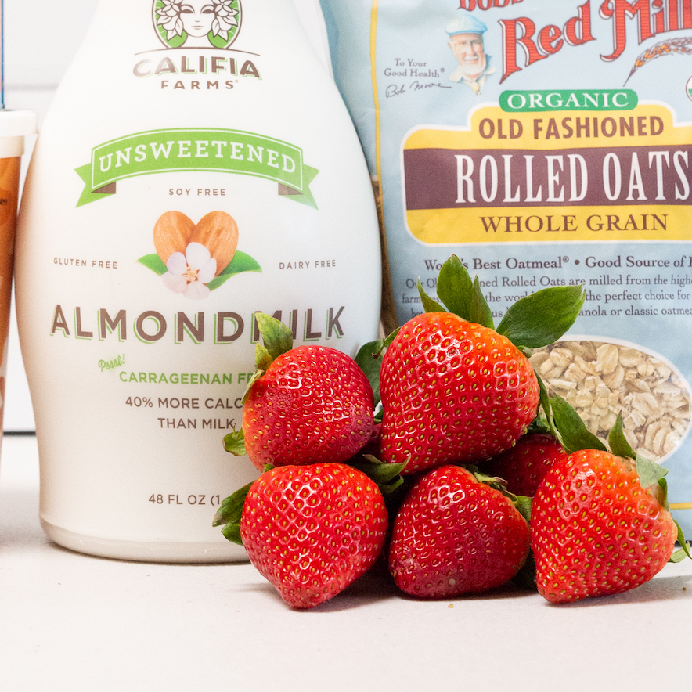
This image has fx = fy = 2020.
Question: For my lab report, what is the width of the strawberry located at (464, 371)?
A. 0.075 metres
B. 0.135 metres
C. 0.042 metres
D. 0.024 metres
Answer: C

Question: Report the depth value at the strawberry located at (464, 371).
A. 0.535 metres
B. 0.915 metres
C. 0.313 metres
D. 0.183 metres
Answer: A

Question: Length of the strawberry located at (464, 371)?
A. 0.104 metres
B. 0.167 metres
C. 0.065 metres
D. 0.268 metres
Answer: C

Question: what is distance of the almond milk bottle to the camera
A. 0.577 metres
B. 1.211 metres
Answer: A

